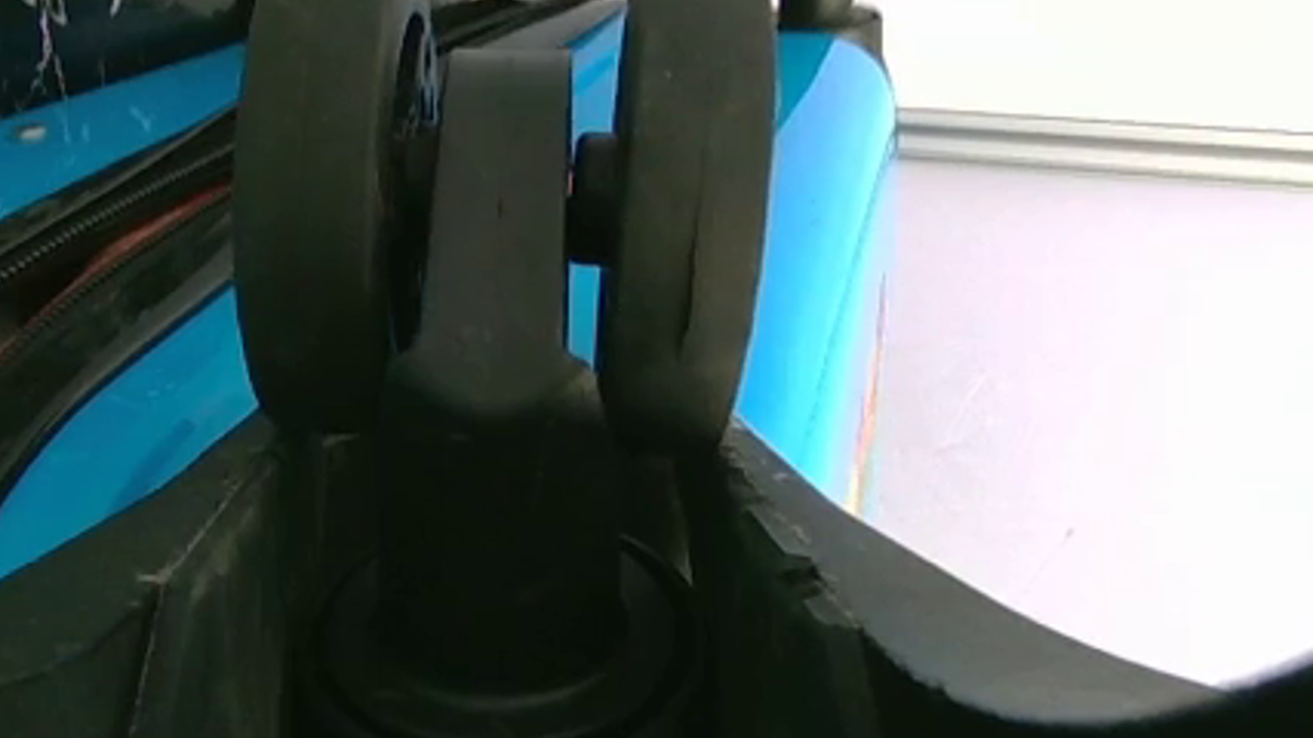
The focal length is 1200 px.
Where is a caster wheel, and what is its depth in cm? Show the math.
Position in the image: (339, 96)
Edge pixels: (234, 171), (402, 191)
Size in pixels = √((402 - 234)² + (191 - 171)²) = 169 px
Physical size ≈ 1.6 cm
Depth = focal length × physical size / size in pixels = 1200 × 1.6 / 169 = 11.4 cm
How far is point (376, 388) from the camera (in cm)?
11.7
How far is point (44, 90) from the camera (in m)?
0.354
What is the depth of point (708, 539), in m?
0.124
